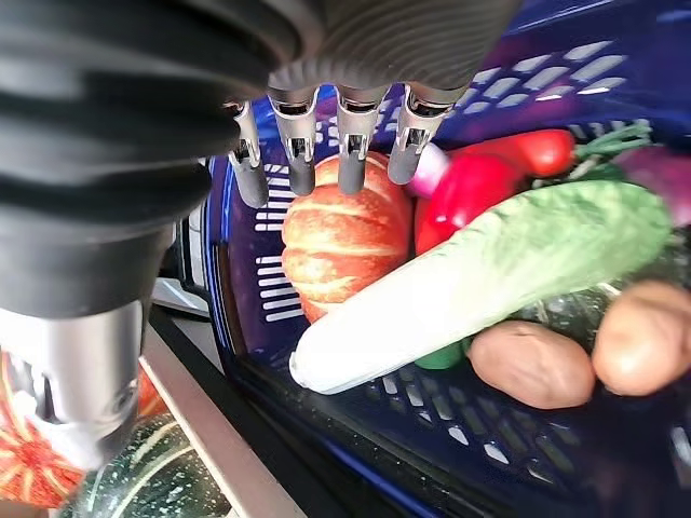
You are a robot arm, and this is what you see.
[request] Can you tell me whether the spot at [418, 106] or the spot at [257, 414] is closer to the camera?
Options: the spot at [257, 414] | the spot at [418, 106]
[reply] the spot at [418, 106]
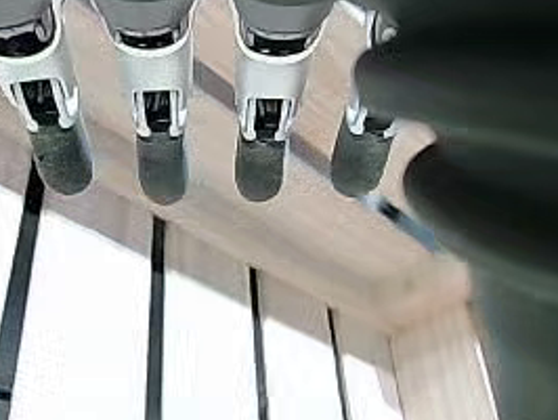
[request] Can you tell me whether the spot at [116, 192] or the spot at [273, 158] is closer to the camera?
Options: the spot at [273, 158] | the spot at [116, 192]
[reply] the spot at [273, 158]
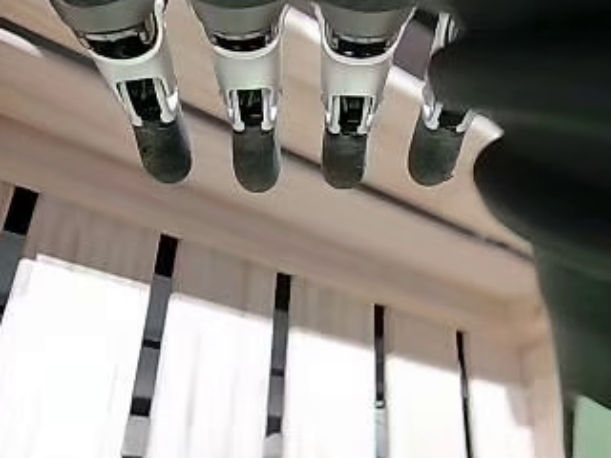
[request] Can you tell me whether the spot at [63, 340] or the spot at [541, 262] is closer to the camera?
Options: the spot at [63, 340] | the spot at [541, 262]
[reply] the spot at [541, 262]
